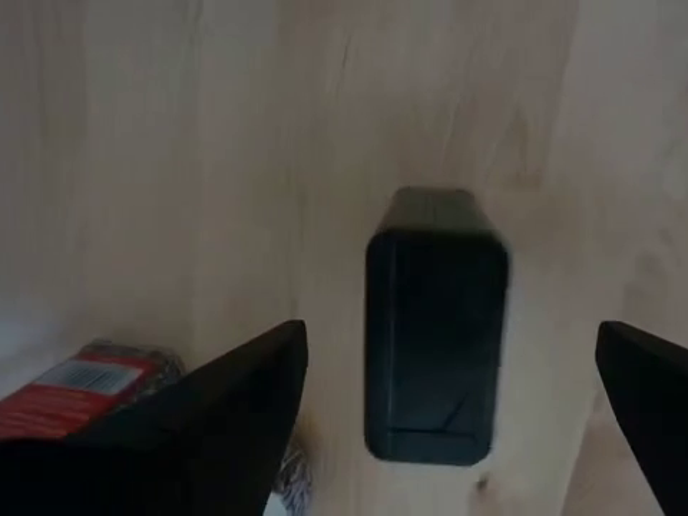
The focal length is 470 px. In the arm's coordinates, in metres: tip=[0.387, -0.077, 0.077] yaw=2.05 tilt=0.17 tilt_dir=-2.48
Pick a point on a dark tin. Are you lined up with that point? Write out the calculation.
Dark tin: pixel (437, 328)
Spot straight below the gripper: (455, 343)
Gap right in the picture ≈ -0.004 m
Gap up in the picture ≈ 0.005 m
Picture right, in the arm's axes = (cos(yaw), sin(yaw)) = (cos(2.05), sin(2.05)) = (-0.461, 0.887)
Picture up, in the arm's axes = (-sin(yaw), cos(yaw)) = (-0.887, -0.461)
Move = gap right × picture right + gap up × picture up = -0.004 × (-0.461, 0.887) + 0.005 × (-0.887, -0.461) = (-0.003, -0.006) m
Target = tip + move = (0.387, -0.077) + (-0.003, -0.006) = (0.384, -0.083) m
Length of the move = √((-0.003)² + (-0.006)²) = 0.007 m
Lined up (within 0.02 m)? 0.007 < 0.02, so yes
